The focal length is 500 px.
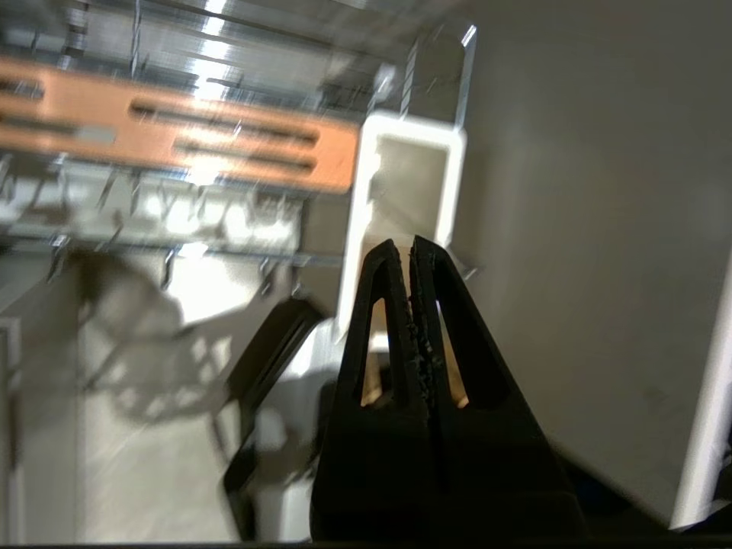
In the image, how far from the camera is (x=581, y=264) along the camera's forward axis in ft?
0.912

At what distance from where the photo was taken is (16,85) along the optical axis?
28.8 cm

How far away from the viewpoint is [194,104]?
0.322 m

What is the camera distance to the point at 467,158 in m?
0.387

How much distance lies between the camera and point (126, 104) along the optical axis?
30.8 cm

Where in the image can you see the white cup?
[403, 184]

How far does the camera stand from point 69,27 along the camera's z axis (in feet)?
0.995

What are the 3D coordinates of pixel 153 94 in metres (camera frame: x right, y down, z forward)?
(-0.134, -0.113, 0.313)

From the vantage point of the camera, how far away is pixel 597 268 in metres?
0.267

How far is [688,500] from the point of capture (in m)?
0.224

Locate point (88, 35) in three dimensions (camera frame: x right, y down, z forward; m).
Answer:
(-0.171, -0.147, 0.306)
